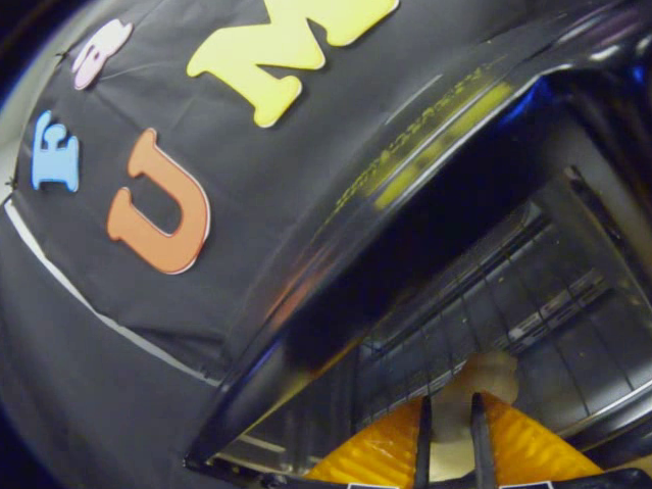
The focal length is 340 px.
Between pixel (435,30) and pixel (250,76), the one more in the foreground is pixel (435,30).
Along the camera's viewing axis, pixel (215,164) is 61.7 cm out.
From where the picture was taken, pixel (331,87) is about 51.4 cm away.
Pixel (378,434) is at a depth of 9.8 cm.
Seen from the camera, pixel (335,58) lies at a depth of 49.1 cm.
